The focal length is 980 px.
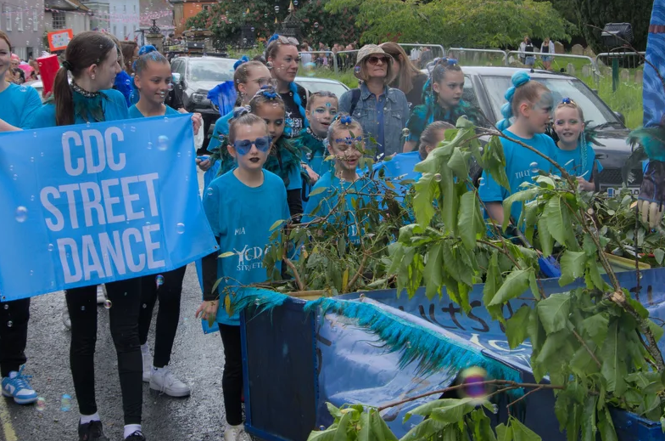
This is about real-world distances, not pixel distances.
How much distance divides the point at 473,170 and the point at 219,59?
17.5 m

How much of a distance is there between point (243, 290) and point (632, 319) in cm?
214

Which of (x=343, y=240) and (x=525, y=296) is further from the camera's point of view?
(x=343, y=240)

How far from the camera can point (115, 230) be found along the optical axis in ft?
15.6

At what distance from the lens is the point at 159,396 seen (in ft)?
18.5

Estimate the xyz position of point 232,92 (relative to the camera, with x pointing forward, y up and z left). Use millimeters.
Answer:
(7681, 1017, 790)

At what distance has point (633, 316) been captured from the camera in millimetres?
2256

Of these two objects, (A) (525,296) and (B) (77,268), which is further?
(B) (77,268)

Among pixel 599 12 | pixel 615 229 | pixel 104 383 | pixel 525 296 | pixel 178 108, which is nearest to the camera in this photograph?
pixel 525 296

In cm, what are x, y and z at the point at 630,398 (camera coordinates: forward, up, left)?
(233, -41, -70)

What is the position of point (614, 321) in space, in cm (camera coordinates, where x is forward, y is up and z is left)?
(225, -23, -64)

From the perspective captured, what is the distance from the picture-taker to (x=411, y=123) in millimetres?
7029

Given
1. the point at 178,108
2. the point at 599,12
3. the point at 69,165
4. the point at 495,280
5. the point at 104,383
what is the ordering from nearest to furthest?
the point at 495,280 → the point at 69,165 → the point at 104,383 → the point at 178,108 → the point at 599,12

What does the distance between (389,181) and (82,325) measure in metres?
1.60

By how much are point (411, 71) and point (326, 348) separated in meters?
4.36

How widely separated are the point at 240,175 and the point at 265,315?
932 millimetres

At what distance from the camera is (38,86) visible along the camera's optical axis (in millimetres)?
5831

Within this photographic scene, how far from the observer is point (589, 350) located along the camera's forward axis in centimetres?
221

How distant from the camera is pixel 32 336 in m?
6.98

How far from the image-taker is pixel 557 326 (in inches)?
85.2

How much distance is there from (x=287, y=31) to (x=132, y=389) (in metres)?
33.1

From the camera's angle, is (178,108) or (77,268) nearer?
(77,268)

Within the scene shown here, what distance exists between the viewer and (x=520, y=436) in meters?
2.29
